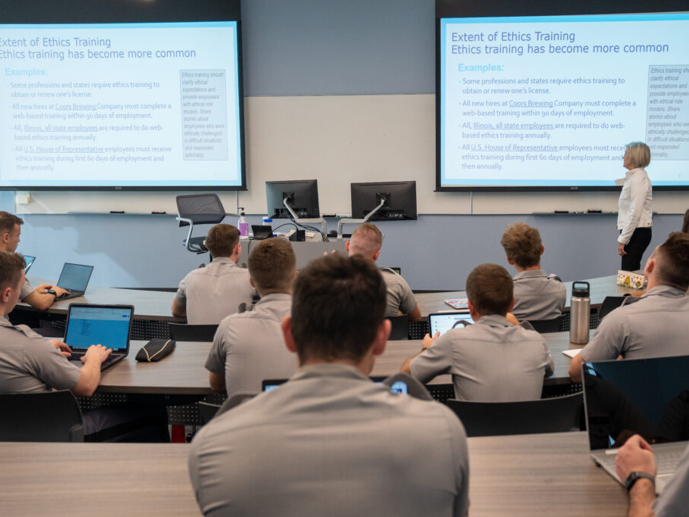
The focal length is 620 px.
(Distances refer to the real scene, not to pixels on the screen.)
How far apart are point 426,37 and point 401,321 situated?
4176 mm

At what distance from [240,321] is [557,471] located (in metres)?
1.27

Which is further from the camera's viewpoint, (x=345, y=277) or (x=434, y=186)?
(x=434, y=186)

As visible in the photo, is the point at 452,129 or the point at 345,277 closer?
the point at 345,277

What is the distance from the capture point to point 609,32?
20.3ft

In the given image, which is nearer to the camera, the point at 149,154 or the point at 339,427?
the point at 339,427

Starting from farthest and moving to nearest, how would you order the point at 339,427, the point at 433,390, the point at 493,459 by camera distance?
the point at 433,390
the point at 493,459
the point at 339,427

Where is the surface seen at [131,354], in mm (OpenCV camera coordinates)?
(-973, 440, 2833)

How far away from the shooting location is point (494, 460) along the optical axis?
1.64 metres

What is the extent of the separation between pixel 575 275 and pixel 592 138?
4.78 ft

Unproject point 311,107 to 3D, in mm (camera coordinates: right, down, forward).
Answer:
(-355, -1611, 6595)

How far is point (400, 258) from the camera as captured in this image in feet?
22.3

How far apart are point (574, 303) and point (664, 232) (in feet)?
14.0

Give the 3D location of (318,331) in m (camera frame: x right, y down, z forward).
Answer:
(-0.05, 0.13, 1.10)

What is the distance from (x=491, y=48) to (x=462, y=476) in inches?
234

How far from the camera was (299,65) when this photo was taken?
656 cm

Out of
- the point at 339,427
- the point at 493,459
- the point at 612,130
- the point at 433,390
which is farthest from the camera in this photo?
the point at 612,130

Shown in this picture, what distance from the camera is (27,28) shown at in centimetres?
663

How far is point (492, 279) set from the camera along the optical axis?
7.35ft

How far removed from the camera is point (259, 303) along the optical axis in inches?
97.5

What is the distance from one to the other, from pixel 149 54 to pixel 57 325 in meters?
3.57

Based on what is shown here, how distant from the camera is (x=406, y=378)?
1.35 metres

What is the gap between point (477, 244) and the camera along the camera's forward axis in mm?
6669
